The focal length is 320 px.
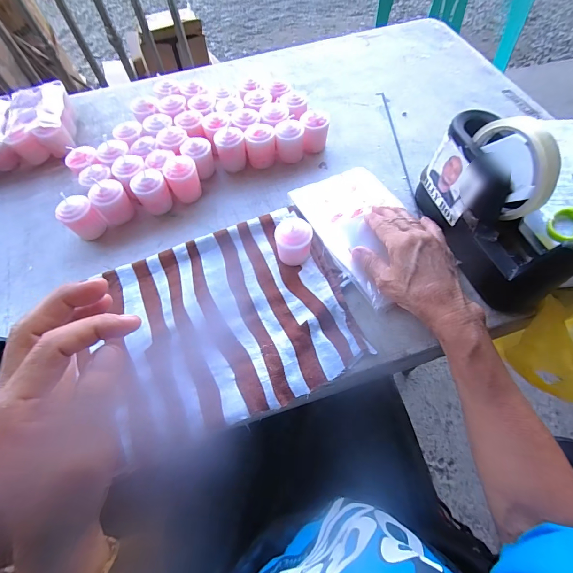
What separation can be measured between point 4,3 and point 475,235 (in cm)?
189.4

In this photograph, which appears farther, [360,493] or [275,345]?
[360,493]

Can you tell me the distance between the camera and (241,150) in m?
0.421

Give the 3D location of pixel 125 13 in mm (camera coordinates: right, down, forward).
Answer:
(-735, -1245, 1479)

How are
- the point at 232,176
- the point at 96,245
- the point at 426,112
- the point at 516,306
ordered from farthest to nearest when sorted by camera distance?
the point at 426,112 > the point at 232,176 > the point at 96,245 > the point at 516,306

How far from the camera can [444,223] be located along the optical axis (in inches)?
14.32

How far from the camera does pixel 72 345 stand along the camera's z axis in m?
0.167

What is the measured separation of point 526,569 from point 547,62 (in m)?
2.761

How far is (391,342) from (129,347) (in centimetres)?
26.1

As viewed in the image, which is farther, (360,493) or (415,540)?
(360,493)

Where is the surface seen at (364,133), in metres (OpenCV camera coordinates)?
(0.115, -0.224, 0.476)

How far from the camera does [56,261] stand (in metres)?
0.385

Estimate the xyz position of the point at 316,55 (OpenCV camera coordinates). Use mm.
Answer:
(54, -414, 581)

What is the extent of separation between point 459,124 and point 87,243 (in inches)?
16.97

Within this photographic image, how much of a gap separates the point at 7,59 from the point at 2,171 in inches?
44.89

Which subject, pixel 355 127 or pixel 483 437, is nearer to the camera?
pixel 483 437

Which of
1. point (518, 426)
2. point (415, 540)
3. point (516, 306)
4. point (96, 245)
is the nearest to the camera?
point (518, 426)

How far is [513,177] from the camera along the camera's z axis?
287mm

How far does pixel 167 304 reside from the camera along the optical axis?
34.4 cm

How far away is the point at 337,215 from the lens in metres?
0.387

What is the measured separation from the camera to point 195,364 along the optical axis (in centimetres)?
31.5

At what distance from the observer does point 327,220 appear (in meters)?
0.383

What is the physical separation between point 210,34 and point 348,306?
2522 millimetres
